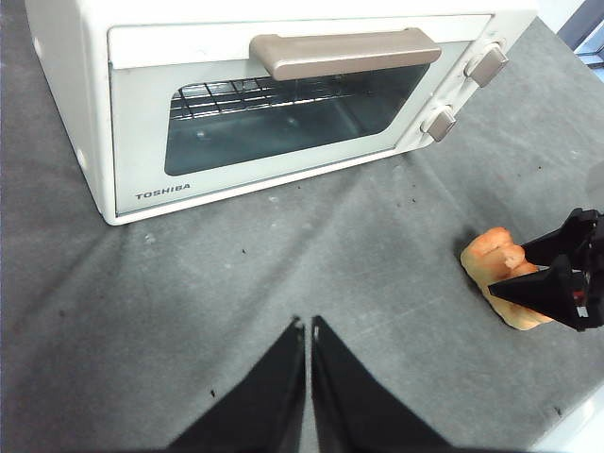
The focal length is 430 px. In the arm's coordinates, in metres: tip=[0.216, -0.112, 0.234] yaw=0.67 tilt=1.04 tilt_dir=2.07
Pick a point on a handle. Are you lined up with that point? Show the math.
Handle: at (298, 57)
Spot straight below the gripper: (222, 450)
Gap right in the image ≈ -0.004 m
Gap up in the image ≈ 0.155 m
Image right, in the arm's axes = (cos(yaw), sin(yaw)) = (cos(0.67), sin(0.67)) = (0.784, 0.621)
Image up, in the arm's axes = (-sin(yaw), cos(yaw)) = (-0.621, 0.784)
Move = gap right · image right + gap up · image up = -0.004 · (0.784, 0.621) + 0.155 · (-0.621, 0.784) = (-0.099, 0.119) m
New position = tip + move = (0.216, -0.112) + (-0.099, 0.119) = (0.117, 0.007) m
Length of the move = √((-0.099)² + 0.119²) = 0.155 m
Lined up (within 0.02 m)? 0.155 ≥ 0.02, so no
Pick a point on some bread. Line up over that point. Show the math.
Bread: at (492, 260)
Spot straight below the gripper: (222, 450)
Gap right in the image ≈ 0.237 m
Gap up in the image ≈ 0.173 m
Image right, in the arm's axes = (cos(yaw), sin(yaw)) = (cos(0.67), sin(0.67)) = (0.784, 0.621)
Image up, in the arm's axes = (-sin(yaw), cos(yaw)) = (-0.621, 0.784)
Move = gap right · image right + gap up · image up = 0.237 · (0.784, 0.621) + 0.173 · (-0.621, 0.784) = (0.078, 0.283) m
New position = tip + move = (0.216, -0.112) + (0.078, 0.283) = (0.294, 0.171) m
Length of the move = √(0.078² + 0.283²) = 0.294 m
Already lined up (within 0.02 m)? 0.294 ≥ 0.02, so no
